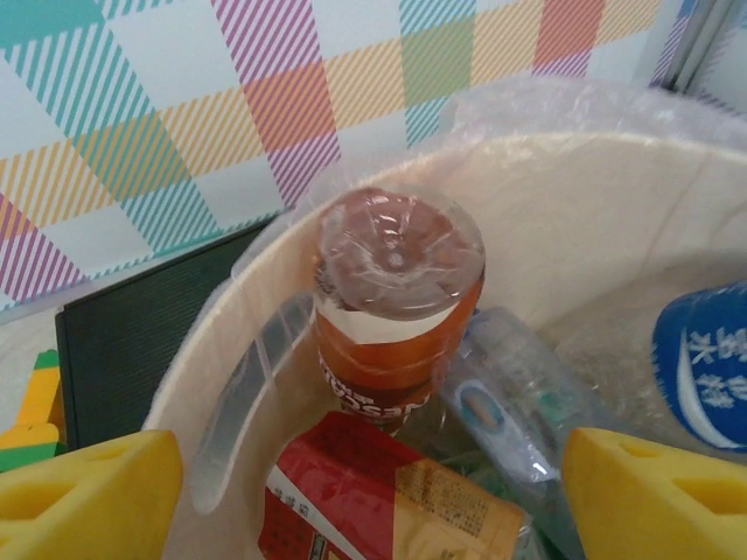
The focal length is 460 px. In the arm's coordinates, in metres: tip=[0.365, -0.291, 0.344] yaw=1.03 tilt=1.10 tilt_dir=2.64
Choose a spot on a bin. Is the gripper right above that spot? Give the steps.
Bin: at (595, 187)
Where the gripper would land: (387, 523)
Offset right in the picture ≈ 0.093 m
Offset up in the picture ≈ 0.119 m
Picture right, in the arm's axes = (cos(yaw), sin(yaw)) = (cos(1.03), sin(1.03)) = (0.515, 0.857)
Picture up, in the arm's axes = (-sin(yaw), cos(yaw)) = (-0.857, 0.515)
Move = offset right × picture right + offset up × picture up = 0.093 × (0.515, 0.857) + 0.119 × (-0.857, 0.515) = (-0.054, 0.141) m
Target = tip + move = (0.365, -0.291) + (-0.054, 0.141) = (0.311, -0.150) m
Length of the move = √((-0.054)² + 0.141²) = 0.151 m
Lined up (within 0.02 m)? 0.151 ≥ 0.02, so no
